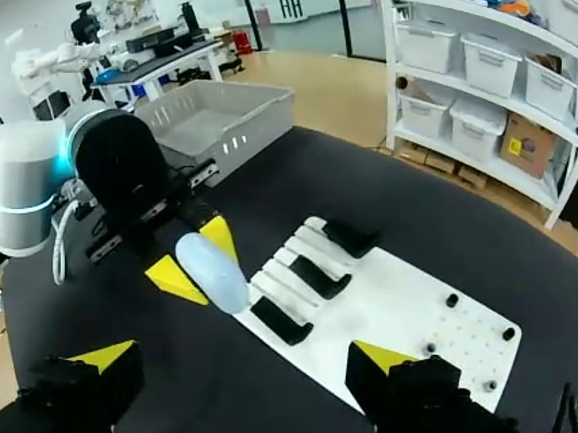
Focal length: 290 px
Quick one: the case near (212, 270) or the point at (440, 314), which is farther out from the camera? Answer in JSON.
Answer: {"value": "point at (440, 314)"}
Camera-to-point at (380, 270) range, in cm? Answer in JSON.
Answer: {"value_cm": 29.6}
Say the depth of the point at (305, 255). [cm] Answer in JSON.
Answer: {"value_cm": 32.3}
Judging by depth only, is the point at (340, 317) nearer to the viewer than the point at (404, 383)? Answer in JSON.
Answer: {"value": false}
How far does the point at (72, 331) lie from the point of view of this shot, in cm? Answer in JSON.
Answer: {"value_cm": 28.4}
